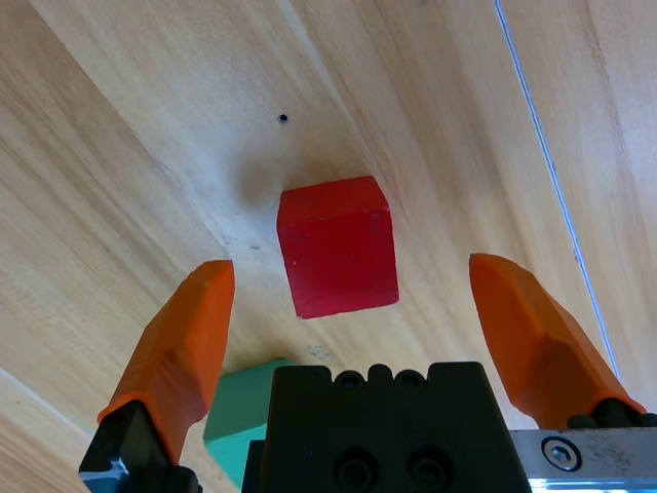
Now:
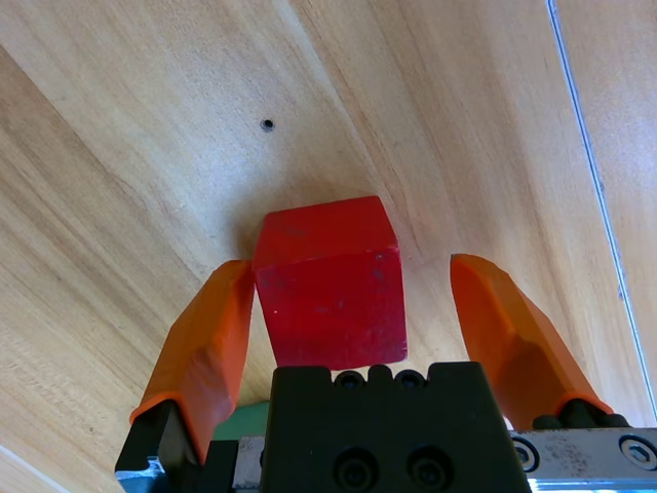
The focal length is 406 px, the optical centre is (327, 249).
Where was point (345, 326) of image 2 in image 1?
[349, 272]
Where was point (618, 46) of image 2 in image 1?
[557, 53]
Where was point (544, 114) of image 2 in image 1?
[503, 106]
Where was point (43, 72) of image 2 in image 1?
[105, 78]
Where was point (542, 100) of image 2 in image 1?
[501, 95]
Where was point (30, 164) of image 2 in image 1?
[89, 153]
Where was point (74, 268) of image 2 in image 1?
[120, 241]
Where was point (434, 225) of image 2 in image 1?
[419, 199]
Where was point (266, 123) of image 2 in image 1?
[282, 117]
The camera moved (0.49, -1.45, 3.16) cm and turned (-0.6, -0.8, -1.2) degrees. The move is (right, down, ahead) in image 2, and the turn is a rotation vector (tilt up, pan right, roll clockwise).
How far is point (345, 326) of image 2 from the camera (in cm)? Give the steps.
Match in image 1: (349, 272)
Lens distortion: small
Without the rotation = (349, 272) rotated by (0.6, 0.8, 1.2) degrees = (354, 268)
Shift in y = 268 - 326 = -58 px
Pixels from centre = 268 - 249 = 19 px
Depth = (focal length * move down - pixels from centre * move ahead) / shift = (406 * (-1.45) - 19 * 3.16) / (-58) = (-588.7 - 60.04) / (-58) = -648.74 / (-58) = 11.2 cm
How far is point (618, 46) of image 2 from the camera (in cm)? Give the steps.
Match in image 1: (557, 53)
Lens distortion: small
Without the rotation = (557, 53) rotated by (0.6, 0.8, 1.2) degrees = (570, 51)
Shift in x = 570 - 618 = -48 px
Pixels from centre = 570 - 327 = 243 px
Depth = (focal length * move right - pixels from centre * move ahead) / shift = (406 * 0.49 - 243 * 3.16) / (-48) = (198.94 - 767.88) / (-48) = -568.94 / (-48) = 11.9 cm
